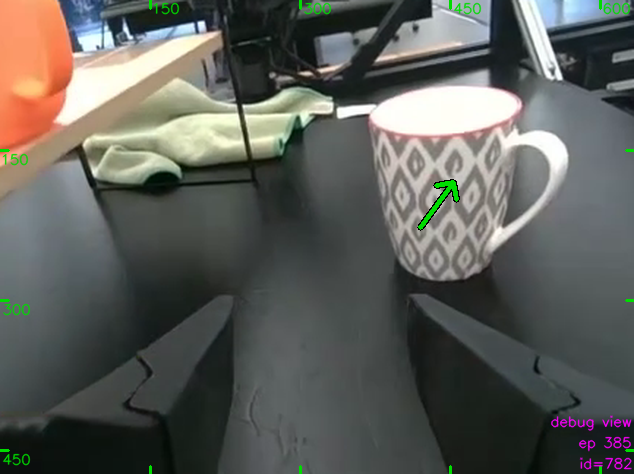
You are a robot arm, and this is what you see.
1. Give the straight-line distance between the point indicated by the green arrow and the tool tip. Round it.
18 centimeters
